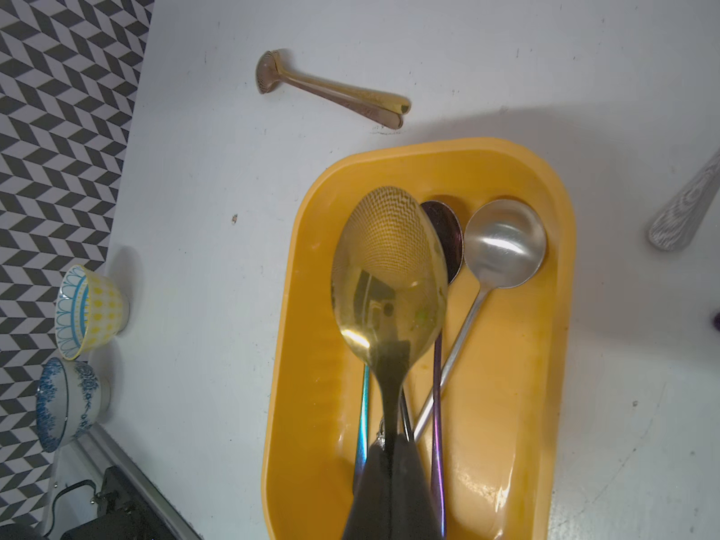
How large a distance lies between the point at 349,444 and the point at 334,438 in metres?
0.013

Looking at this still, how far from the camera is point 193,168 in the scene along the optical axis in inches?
15.25

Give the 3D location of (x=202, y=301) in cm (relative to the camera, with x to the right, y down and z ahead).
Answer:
(-18.0, 3.4, 34.9)

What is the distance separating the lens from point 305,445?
213 mm

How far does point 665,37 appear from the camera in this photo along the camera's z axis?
6.59 inches

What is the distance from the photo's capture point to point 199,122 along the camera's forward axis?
15.46 inches

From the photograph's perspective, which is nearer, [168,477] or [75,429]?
[168,477]

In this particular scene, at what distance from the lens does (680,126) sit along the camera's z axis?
0.159 metres

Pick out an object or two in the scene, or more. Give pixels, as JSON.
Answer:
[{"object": "large gold-coloured metal spoon", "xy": [389, 271]}]

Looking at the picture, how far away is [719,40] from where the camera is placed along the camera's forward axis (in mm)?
156

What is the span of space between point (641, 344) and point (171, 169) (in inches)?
19.96

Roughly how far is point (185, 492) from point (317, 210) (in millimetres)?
343

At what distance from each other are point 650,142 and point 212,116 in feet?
1.362

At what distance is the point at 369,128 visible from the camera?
0.849 ft

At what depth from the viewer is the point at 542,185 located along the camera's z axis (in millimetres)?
143

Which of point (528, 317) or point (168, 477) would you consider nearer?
point (528, 317)

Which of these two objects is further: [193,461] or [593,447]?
[193,461]

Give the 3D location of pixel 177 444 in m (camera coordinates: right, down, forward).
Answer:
(-0.211, 0.189, 0.347)
